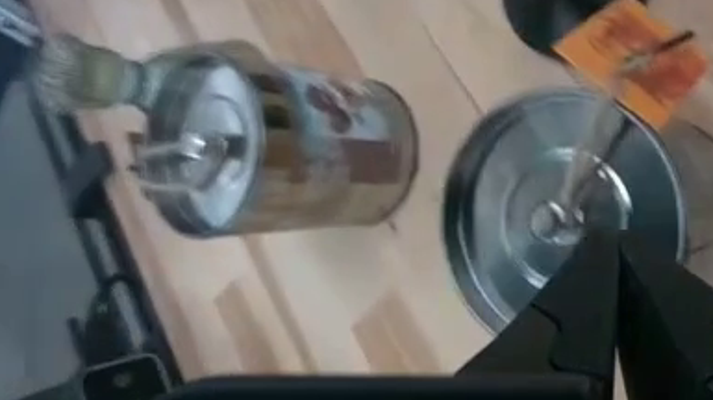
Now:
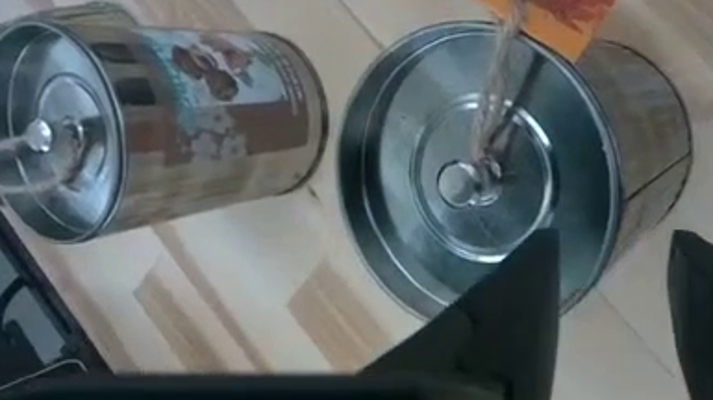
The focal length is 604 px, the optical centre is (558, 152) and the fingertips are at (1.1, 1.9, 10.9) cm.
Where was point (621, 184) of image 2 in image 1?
[688, 236]
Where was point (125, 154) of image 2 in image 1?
[259, 167]
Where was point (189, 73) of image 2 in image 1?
[316, 107]
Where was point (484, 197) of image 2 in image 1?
[566, 236]
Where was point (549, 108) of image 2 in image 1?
[631, 166]
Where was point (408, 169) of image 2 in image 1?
[501, 207]
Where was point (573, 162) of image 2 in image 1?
[646, 213]
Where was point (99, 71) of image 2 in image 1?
[251, 96]
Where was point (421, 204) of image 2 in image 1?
[507, 238]
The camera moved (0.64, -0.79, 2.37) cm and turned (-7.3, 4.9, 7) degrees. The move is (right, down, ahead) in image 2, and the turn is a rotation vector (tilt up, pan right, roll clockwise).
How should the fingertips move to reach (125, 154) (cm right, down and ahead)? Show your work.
Match in image 1: (259, 167)
Lens distortion: small
Corrected for the turn = (259, 167) rotated by (7.3, -4.9, -7) degrees = (191, 130)
Disparity in x = 191 - 125 = 66 px
Pixels from centre = 191 - 558 = -367 px
Depth = (focal length * move right - pixels from centre * move ahead) / disparity = (604 * 0.64 - (-367) * 2.37) / 66 = (386.56 - (-869.79)) / 66 = 1256.35 / 66 = 19.0 cm
Right of the camera: about -13.8 cm
Down from the camera: about 0.1 cm
From the fingertips = (right, down, depth) - fingertips = (-13.8, 0.1, 19.0) - (1.1, 1.9, 10.9) = (-14.9, -1.8, 8.1) cm
Would closing now pinch that exact spot? no
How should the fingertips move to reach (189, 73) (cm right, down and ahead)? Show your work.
Match in image 1: (316, 107)
Lens distortion: small
Corrected for the turn = (316, 107) rotated by (7.3, -4.9, -7) degrees = (241, 60)
Disparity in x = 241 - 189 = 52 px
Pixels from centre = 241 - 558 = -317 px
Depth = (focal length * move right - pixels from centre * move ahead) / disparity = (604 * 0.64 - (-317) * 2.37) / 52 = (386.56 - (-751.29)) / 52 = 1137.85 / 52 = 21.9 cm
Right of the camera = (x - centre x) * depth / focal length = (189 - 558) * 21.9 / 604 = -13.4 cm
Down from the camera = (y - centre y) * depth / focal length = (73 - 152) * 21.9 / 604 = -2.9 cm
From the fingertips = (right, down, depth) - fingertips = (-13.4, -2.9, 21.9) - (1.1, 1.9, 10.9) = (-14.5, -4.8, 11.0) cm
Would closing now pinch that exact spot? no
